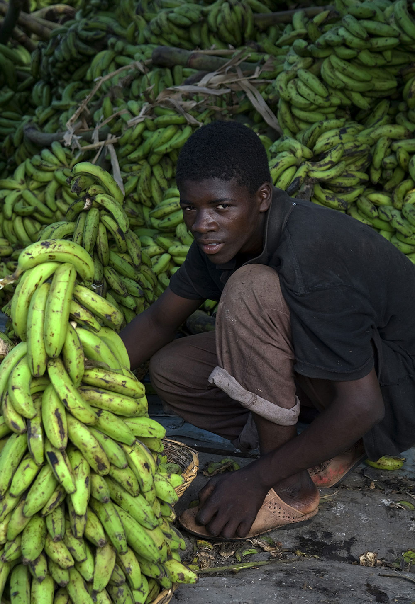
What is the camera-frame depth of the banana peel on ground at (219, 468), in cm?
270.9
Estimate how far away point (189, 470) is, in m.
2.49
